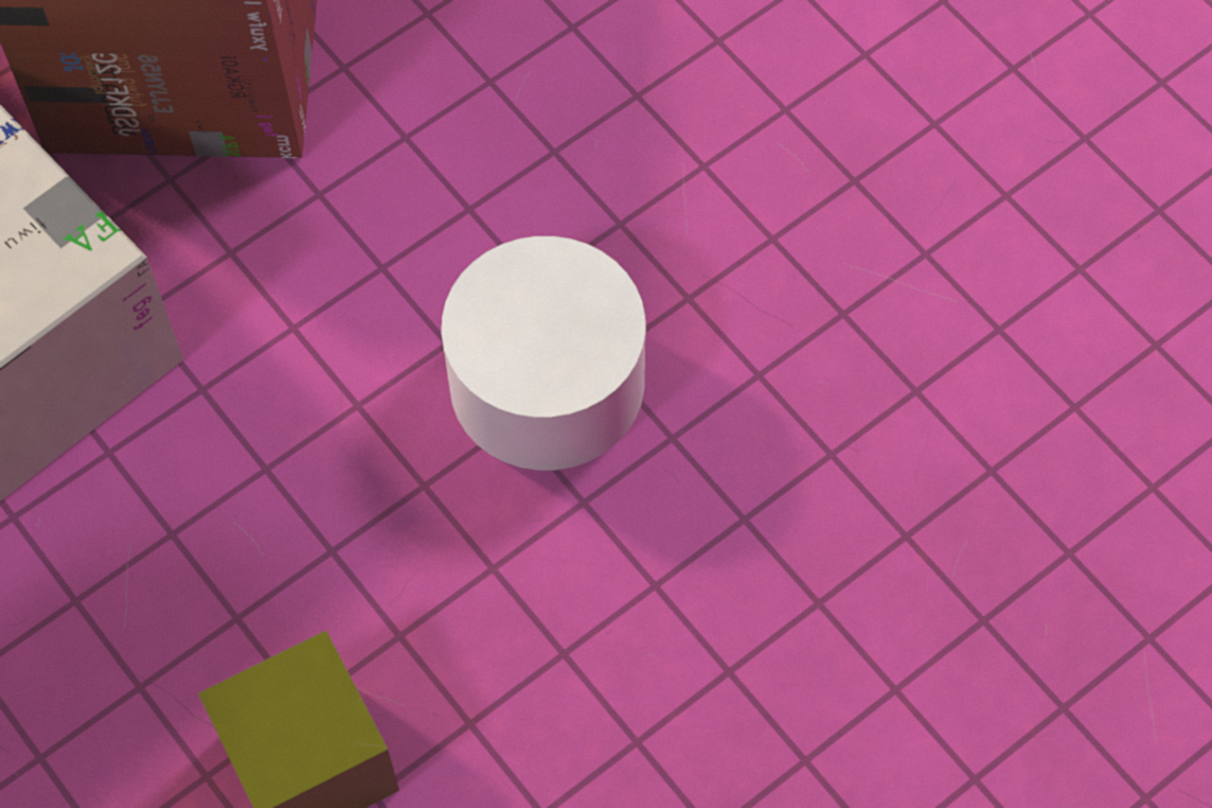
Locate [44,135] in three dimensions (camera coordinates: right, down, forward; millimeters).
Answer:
(-139, -66, 604)

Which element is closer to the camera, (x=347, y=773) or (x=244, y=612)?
(x=347, y=773)

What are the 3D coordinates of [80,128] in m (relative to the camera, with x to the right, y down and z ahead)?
(-0.129, -0.068, 0.600)

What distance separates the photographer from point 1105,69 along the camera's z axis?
621mm

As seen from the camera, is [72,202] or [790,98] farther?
[790,98]

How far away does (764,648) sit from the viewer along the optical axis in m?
0.554

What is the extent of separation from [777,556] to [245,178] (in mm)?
164

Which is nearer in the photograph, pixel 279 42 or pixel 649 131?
pixel 279 42

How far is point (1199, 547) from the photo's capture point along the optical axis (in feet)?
1.850

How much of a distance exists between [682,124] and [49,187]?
0.524ft

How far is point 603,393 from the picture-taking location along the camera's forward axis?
550mm

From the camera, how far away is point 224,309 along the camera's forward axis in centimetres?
59.2

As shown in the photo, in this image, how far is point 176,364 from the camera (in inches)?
23.03

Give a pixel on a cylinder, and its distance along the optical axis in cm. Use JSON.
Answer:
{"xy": [544, 352], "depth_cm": 55.4}

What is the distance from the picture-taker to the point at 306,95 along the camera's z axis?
0.615 m

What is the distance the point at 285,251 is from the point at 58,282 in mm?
76

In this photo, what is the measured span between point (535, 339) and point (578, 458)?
0.033 meters

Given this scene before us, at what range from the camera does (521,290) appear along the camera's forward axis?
1.840ft
